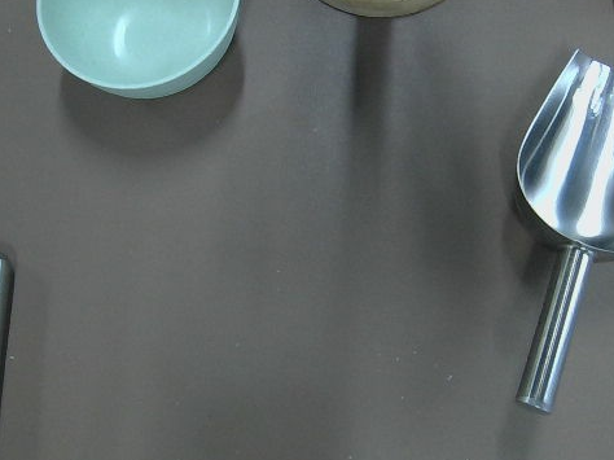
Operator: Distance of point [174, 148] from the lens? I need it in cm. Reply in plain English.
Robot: In camera coordinates, point [174, 148] has a depth of 41.8 centimeters.
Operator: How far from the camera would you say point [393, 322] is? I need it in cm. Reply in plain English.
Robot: Point [393, 322] lies at roughly 38.1 centimeters from the camera.
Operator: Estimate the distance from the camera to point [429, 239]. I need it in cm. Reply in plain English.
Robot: Looking through the camera, point [429, 239] is about 39.2 centimeters away.
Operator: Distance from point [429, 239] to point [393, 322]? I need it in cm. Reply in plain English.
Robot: In the real scene, point [393, 322] and point [429, 239] are separated by 5.9 centimeters, point to point.
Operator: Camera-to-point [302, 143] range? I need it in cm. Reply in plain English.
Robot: The depth at point [302, 143] is 41.3 centimeters.
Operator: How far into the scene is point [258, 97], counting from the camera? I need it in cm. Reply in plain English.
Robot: The distance from the camera to point [258, 97] is 42.2 centimeters.
